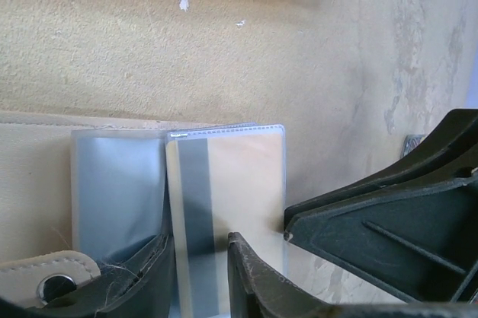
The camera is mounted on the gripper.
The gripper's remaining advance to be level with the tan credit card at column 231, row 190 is 18 mm.
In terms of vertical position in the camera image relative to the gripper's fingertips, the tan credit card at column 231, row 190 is further up.
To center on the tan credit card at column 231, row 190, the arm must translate right.
